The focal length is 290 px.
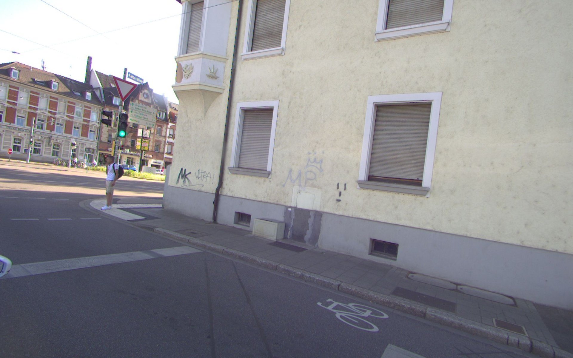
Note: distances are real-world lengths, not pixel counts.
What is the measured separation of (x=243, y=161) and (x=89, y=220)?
14.3ft

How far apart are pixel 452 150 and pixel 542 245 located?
2174 millimetres

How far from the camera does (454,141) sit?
19.3 ft

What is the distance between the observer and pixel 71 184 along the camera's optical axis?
628 inches

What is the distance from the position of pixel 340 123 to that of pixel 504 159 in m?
3.38

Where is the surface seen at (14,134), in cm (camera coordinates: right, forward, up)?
(-4124, 4444, 766)

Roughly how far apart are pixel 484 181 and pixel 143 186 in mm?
22413

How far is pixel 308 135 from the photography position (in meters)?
7.60

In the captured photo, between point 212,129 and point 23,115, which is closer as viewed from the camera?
point 212,129

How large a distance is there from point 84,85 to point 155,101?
1352 centimetres

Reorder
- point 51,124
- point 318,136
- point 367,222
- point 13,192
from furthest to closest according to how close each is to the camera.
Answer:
1. point 51,124
2. point 13,192
3. point 318,136
4. point 367,222

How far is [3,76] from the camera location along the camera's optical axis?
140 feet

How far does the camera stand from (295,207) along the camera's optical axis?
7668mm

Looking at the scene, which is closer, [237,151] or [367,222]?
[367,222]

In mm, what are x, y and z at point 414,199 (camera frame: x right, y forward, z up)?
(2670, 6204, -260)

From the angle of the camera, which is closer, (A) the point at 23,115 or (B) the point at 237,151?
(B) the point at 237,151

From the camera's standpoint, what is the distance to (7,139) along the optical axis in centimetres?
4386

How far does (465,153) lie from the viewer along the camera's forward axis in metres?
5.79

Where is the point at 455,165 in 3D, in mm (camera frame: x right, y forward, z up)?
(3342, 5856, 408)

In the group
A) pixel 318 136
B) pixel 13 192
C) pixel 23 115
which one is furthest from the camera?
pixel 23 115

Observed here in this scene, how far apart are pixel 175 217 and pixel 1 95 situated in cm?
5277

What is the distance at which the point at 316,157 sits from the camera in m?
7.45

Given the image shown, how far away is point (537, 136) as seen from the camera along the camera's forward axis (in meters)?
5.23
